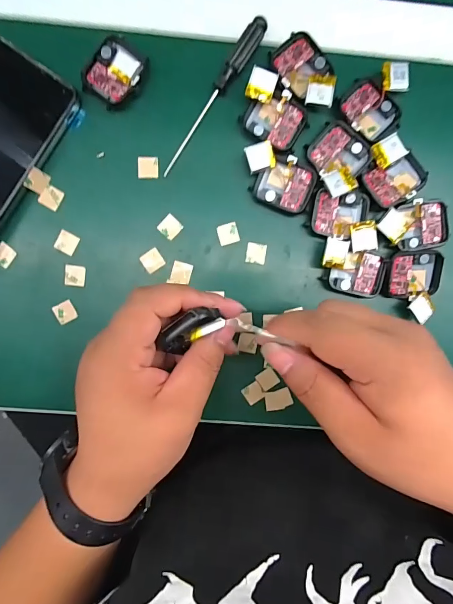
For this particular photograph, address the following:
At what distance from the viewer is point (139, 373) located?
195mm

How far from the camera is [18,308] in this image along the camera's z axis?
291 mm

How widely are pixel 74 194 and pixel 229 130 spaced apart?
13.0cm

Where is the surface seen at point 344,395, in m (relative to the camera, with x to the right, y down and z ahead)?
(0.061, 0.049, 0.187)

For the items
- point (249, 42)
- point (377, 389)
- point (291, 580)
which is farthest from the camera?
point (249, 42)

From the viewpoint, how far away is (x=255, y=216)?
0.955ft

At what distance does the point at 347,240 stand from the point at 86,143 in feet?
0.70

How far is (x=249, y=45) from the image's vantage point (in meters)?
0.27

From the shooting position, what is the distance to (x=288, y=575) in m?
0.21

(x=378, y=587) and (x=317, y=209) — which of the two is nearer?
(x=378, y=587)

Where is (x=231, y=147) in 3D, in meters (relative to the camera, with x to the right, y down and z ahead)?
(0.004, -0.120, 0.287)

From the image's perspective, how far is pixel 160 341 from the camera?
209mm

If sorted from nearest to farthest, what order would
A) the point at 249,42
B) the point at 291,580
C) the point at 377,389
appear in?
the point at 377,389
the point at 291,580
the point at 249,42

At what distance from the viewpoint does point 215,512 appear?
10.22 inches

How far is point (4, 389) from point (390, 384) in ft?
0.92

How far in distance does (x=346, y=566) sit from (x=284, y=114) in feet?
1.00

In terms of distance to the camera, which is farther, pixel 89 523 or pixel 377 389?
pixel 89 523

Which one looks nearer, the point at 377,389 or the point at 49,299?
the point at 377,389

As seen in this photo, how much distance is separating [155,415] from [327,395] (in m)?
0.10

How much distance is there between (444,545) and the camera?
8.22 inches

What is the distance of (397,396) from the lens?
0.17 meters

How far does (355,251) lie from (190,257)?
0.419 feet

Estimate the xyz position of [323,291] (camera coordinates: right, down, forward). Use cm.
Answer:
(7.9, -0.8, 29.7)
